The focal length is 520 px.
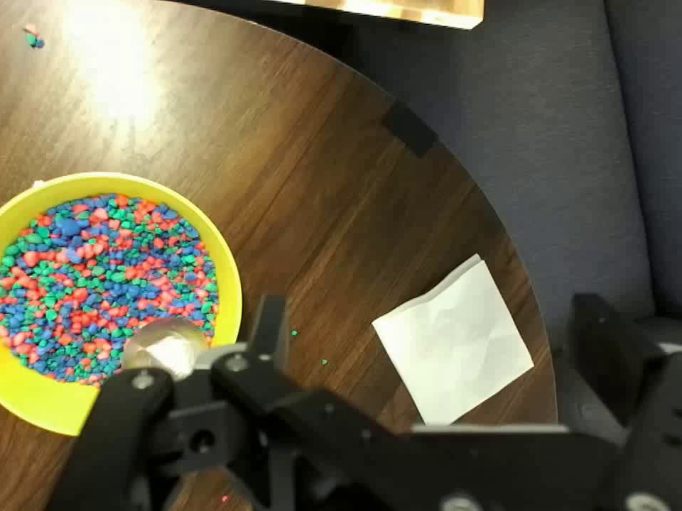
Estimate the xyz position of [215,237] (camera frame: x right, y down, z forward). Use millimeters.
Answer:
(-87, -13, 360)

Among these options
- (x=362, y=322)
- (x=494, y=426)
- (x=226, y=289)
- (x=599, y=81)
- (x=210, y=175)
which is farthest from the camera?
(x=599, y=81)

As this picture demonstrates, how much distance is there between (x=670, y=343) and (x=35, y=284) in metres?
1.325

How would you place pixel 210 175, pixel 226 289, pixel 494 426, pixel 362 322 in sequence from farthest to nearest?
pixel 494 426 > pixel 362 322 > pixel 210 175 > pixel 226 289

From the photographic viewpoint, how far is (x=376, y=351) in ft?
1.530

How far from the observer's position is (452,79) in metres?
1.154

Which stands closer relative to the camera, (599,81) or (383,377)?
(383,377)

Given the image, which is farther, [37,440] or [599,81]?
[599,81]

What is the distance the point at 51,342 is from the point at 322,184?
0.783 feet

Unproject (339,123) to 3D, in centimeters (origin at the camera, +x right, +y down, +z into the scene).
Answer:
(-0.1, -11.3, 44.4)

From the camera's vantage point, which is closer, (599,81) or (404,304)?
(404,304)

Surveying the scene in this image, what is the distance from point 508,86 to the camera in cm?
119.0

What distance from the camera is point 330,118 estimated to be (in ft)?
1.448

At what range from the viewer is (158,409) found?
98 millimetres

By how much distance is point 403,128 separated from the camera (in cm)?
46.0

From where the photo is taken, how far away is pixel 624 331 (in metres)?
0.134

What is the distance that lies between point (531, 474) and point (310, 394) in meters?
0.040

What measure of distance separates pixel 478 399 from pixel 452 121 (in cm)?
80.9

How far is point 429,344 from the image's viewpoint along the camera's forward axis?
1.561 feet

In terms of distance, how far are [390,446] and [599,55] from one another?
1395mm

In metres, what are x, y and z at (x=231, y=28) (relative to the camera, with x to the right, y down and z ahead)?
(-0.087, -0.180, 0.412)

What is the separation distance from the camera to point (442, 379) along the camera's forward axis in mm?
482

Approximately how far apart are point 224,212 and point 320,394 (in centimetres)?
34.4
